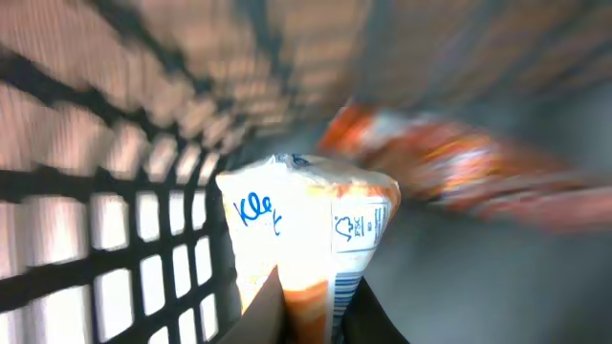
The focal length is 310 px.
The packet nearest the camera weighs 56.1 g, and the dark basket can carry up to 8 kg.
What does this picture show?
A blurry close-up from a gripper's camera shows a white and orange packet with blue print at the gripper's tips, inside a dark slatted basket with another reddish-orange and white item lying further back.

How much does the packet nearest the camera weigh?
56.1 g

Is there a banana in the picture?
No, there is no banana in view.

Give me the depth of the white-and-orange packet located at (306, 215). [m] A rough figure will do.
0.07 metres.

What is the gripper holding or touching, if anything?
A white and orange packet

